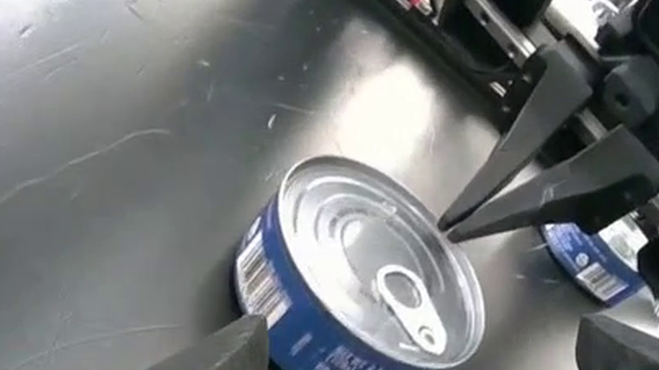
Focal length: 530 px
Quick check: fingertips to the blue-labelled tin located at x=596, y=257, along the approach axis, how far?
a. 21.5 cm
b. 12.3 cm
a
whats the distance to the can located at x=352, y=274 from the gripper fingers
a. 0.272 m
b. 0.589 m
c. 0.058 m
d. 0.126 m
c
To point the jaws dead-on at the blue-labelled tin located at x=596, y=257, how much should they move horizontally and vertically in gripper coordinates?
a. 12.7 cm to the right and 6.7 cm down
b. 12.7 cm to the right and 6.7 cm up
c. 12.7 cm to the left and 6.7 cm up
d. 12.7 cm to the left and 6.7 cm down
a
